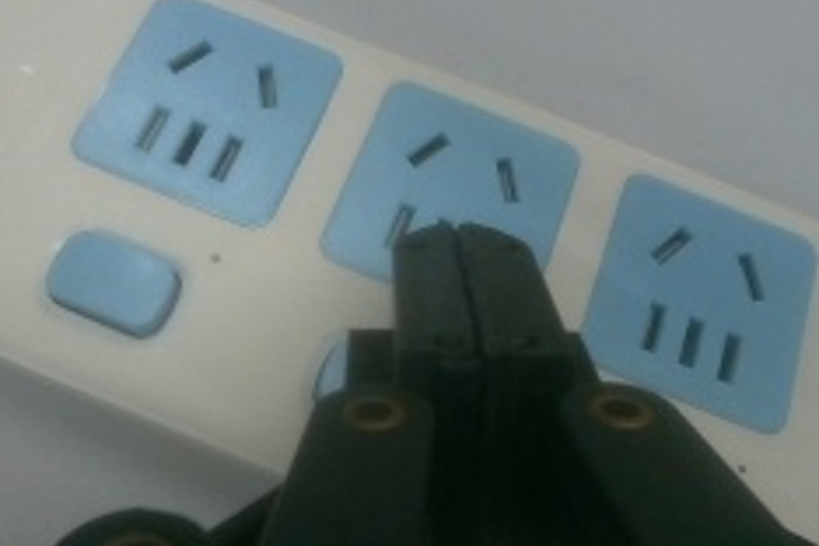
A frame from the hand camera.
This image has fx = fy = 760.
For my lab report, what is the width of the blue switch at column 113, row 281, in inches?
roughly 0.5 inches
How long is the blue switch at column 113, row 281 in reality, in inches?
0.7 inches end to end.
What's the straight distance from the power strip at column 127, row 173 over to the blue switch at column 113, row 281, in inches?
About 0.7 inches apart.
